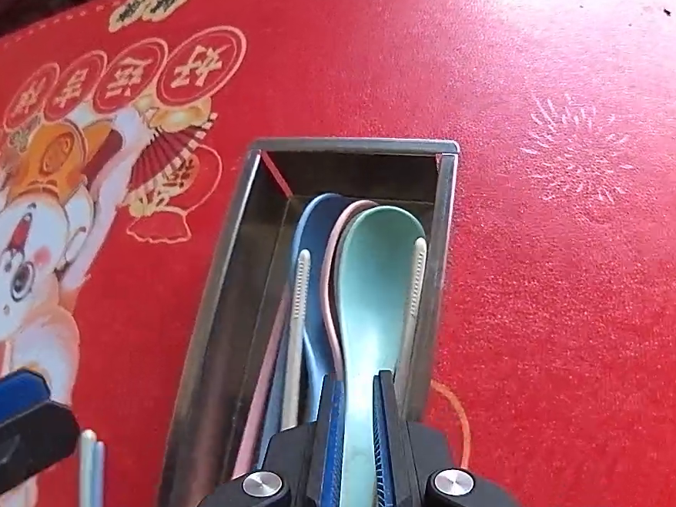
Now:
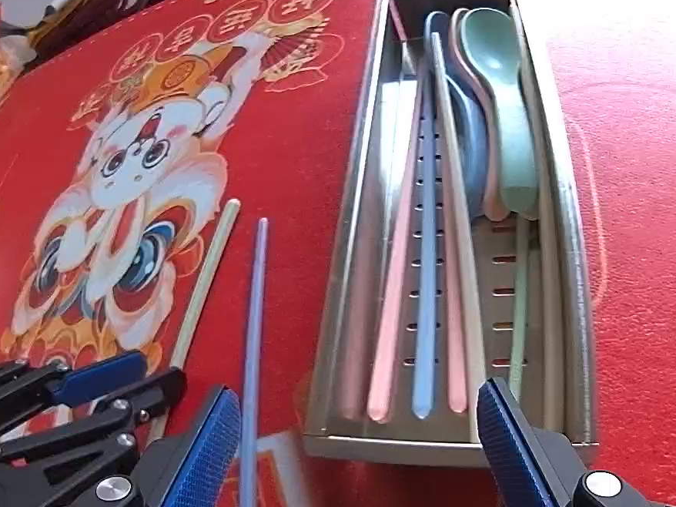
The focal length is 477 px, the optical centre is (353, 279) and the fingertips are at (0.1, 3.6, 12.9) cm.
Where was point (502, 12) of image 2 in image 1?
[414, 218]
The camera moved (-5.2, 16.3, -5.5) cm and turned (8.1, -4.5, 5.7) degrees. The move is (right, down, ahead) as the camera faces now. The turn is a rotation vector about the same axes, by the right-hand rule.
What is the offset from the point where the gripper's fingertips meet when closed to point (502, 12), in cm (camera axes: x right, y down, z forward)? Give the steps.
Match in image 1: (414, 218)
Lens distortion: too large to triangulate
Depth by eye ≈ 25.0 cm
Right of the camera ≈ 9.1 cm
Down from the camera ≈ -16.4 cm
From the fingertips = (right, down, depth) − fingertips = (9.1, -16.4, 25.0) − (0.1, 3.6, 12.9) = (9.0, -20.0, 12.1) cm
Between the fingers? no
